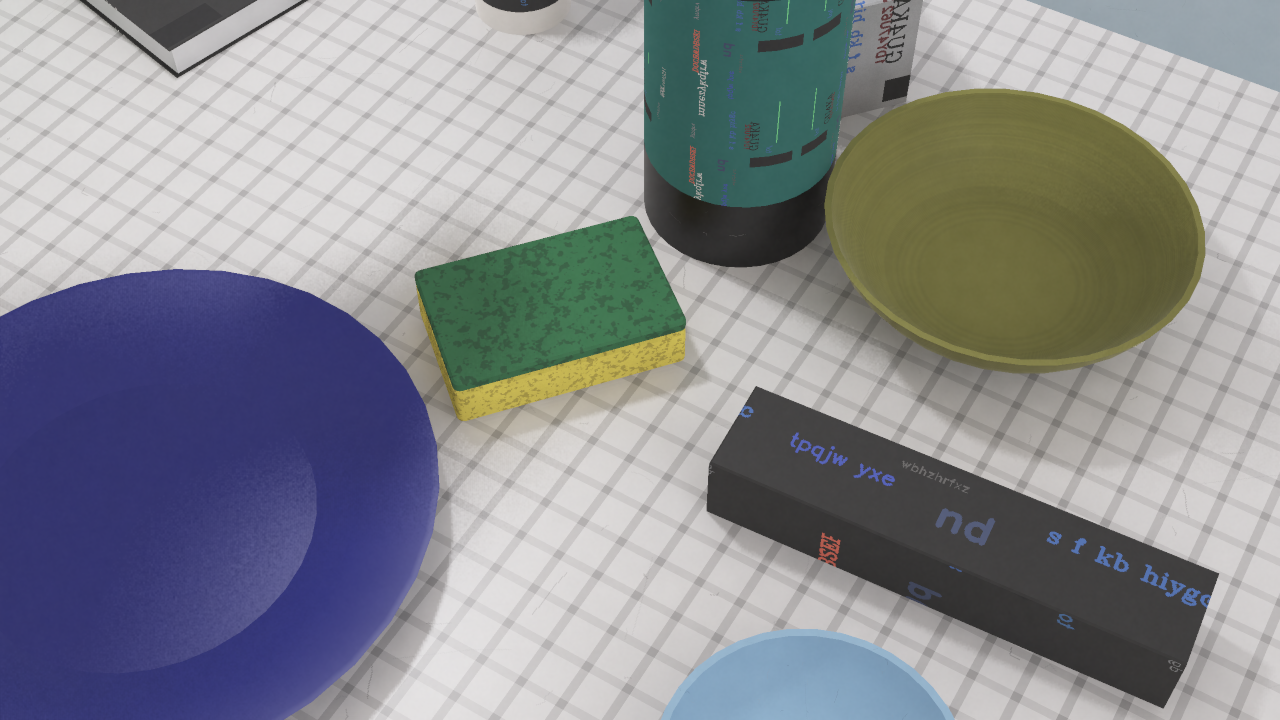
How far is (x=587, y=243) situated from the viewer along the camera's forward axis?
0.744 metres

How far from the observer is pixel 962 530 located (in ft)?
2.108

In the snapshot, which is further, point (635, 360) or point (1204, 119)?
point (1204, 119)

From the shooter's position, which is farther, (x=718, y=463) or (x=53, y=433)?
(x=53, y=433)

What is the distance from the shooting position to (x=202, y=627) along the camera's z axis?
65.3cm

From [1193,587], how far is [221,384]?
0.405 metres

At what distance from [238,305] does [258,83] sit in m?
0.162

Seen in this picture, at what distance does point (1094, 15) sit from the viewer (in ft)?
3.530

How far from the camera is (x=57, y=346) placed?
2.386ft

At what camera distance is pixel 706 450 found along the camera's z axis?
70.9 centimetres

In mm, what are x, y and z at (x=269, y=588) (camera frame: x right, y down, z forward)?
(-146, 90, 663)

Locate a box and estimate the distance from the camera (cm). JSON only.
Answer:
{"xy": [962, 545], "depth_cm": 63.8}

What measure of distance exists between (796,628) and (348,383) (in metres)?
0.215

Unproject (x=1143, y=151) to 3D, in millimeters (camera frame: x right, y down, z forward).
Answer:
(227, -94, 760)

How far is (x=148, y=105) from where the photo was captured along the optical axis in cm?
83.9

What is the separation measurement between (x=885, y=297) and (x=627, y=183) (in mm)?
142

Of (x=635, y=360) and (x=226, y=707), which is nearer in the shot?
(x=226, y=707)

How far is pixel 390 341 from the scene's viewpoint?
74.6 centimetres
